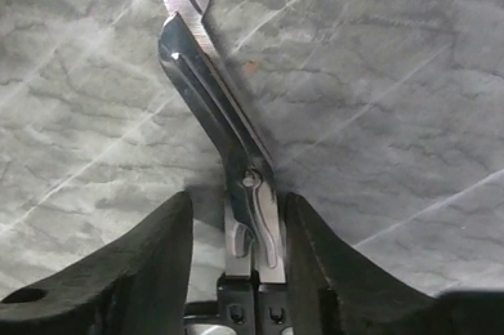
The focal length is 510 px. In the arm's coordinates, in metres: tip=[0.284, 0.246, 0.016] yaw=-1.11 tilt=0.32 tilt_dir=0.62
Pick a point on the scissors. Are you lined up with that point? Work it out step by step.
Scissors: pixel (250, 307)
Where the gripper would land: (237, 203)
Error right in the picture ≈ 0.003 m
Error up in the picture ≈ -0.038 m
Picture right, in the arm's axes = (cos(yaw), sin(yaw)) = (cos(-1.11), sin(-1.11)) = (0.445, -0.896)
Picture up, in the arm's axes = (-sin(yaw), cos(yaw)) = (0.896, 0.445)
Move = error right × picture right + error up × picture up = 0.003 × (0.445, -0.896) + (-0.038) × (0.896, 0.445) = (-0.033, -0.020) m
Goal = tip + move = (0.284, 0.246) + (-0.033, -0.020) = (0.251, 0.226) m
Length of the move = √((-0.033)² + (-0.020)²) = 0.039 m
Lined up (within 0.02 m)? 0.039 ≥ 0.02, so no
